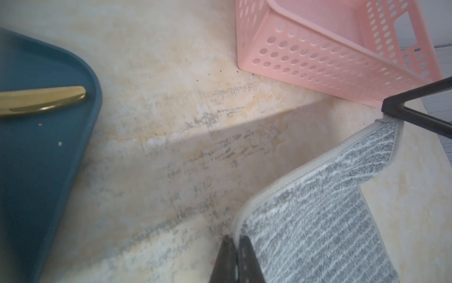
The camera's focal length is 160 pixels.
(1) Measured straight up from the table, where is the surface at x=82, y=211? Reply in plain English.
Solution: The surface at x=82, y=211 is 0.0 centimetres above the table.
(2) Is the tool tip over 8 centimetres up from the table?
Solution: no
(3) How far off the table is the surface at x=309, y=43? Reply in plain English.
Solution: The surface at x=309, y=43 is 6.8 centimetres above the table.
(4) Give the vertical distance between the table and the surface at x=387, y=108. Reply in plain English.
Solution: Relative to the table, the height of the surface at x=387, y=108 is 7.6 centimetres.
